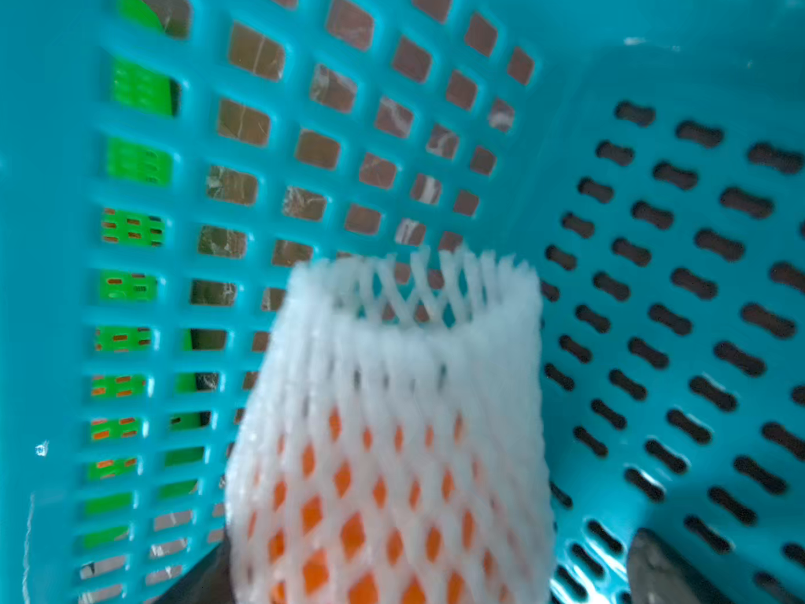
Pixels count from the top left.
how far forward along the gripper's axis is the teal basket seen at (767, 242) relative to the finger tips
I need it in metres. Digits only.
0.016
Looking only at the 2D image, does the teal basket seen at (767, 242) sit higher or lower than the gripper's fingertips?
higher
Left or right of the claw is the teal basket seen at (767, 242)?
right
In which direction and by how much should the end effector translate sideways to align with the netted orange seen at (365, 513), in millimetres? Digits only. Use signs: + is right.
-13
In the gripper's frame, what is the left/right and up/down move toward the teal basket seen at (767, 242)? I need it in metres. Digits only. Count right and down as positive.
(0.066, -0.066)
